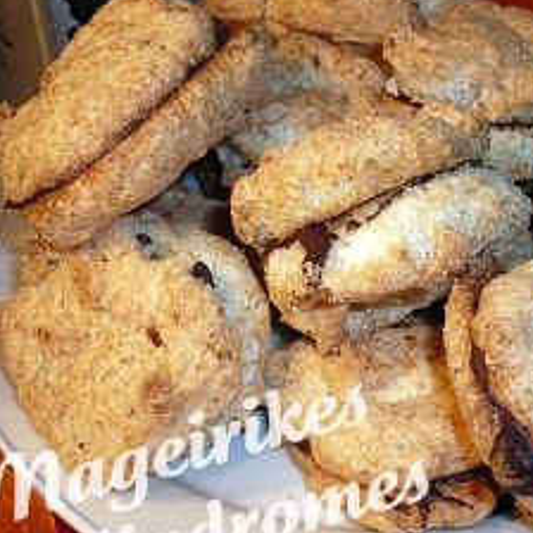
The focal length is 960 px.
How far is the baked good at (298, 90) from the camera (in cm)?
29.6
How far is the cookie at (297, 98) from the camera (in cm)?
29.6
